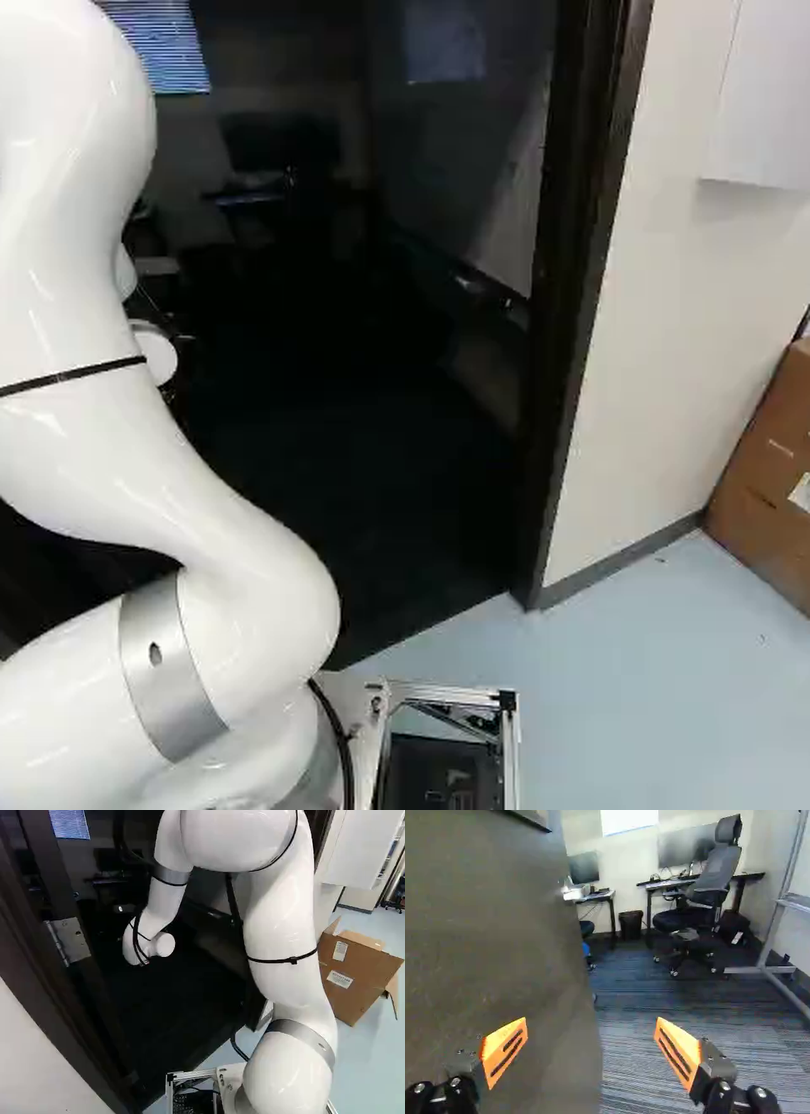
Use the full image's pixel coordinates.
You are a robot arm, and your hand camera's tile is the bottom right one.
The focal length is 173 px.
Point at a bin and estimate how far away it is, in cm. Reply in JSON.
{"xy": [630, 923], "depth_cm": 265.5}
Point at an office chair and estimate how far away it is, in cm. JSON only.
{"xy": [703, 882], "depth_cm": 156.5}
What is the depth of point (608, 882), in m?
2.63
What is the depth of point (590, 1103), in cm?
74.0
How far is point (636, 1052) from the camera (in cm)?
113.7
